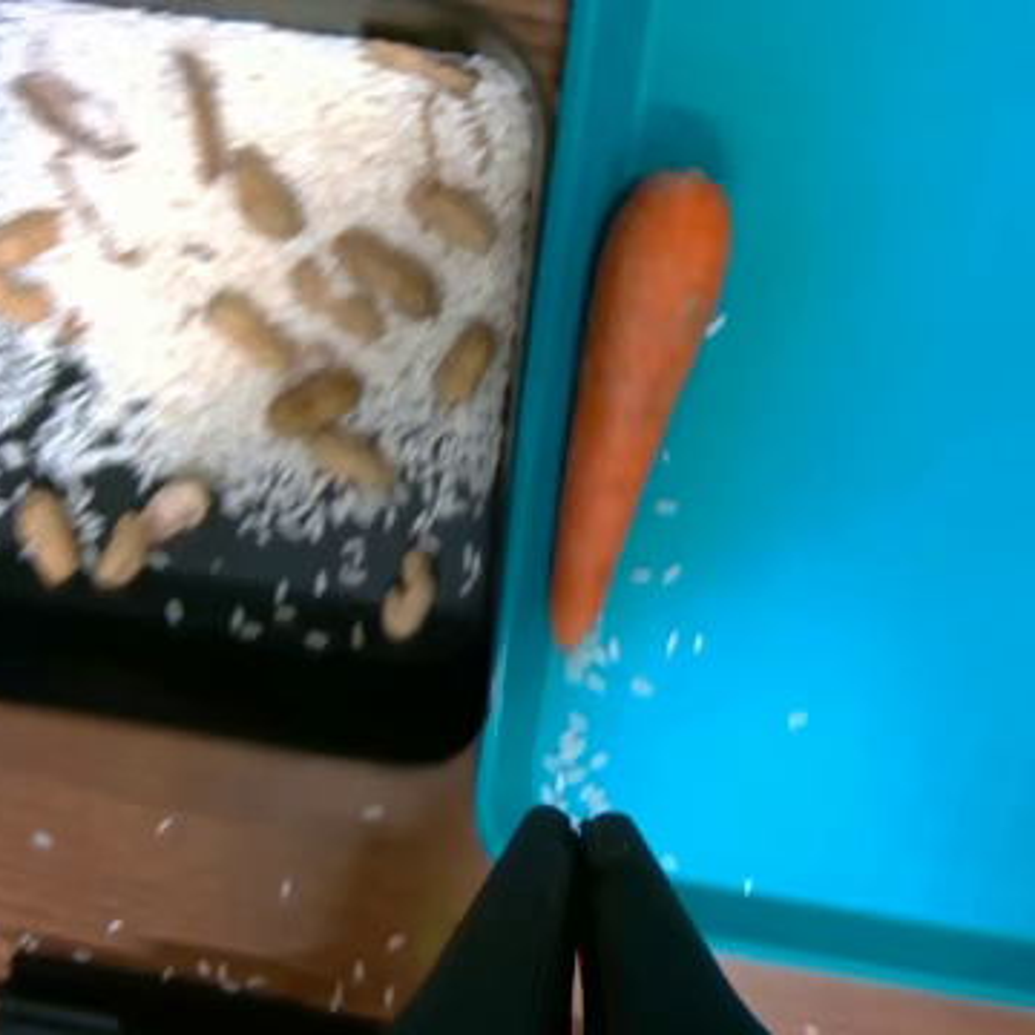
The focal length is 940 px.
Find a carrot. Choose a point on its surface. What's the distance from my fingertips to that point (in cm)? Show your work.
Where the fingertips would meet: pixel (573, 850), depth ≈ 9.5 cm
Carrot: pixel (671, 231), depth ≈ 20.4 cm
Ahead = object depth − fingertip depth = 20.4 − 9.5 = 10.9 cm
Right of the fingertips ≈ 2.0 cm
Down from the fingertips ≈ -9.7 cm
Straight-line distance = √(ahead² + right² + down²) = √(10.9² + 2.0² + (-9.7)²) = 14.7 cm
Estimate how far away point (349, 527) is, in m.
0.27
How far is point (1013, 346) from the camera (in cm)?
22.9
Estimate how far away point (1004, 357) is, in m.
0.23
